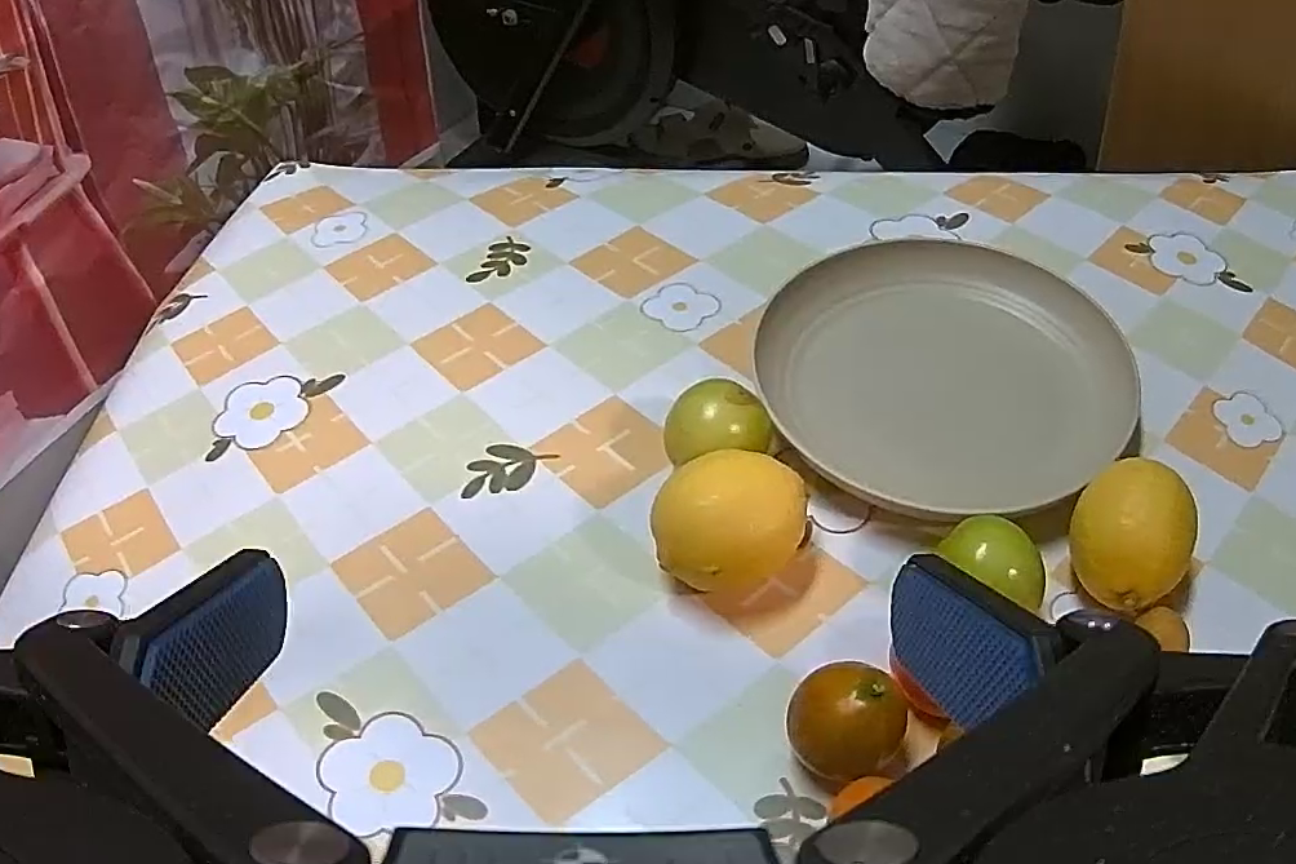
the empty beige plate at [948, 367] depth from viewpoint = 47.3 centimetres.
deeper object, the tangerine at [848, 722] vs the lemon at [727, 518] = The lemon.
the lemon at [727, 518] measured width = 6.3 centimetres.
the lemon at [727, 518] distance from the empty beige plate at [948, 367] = 17.7 centimetres.
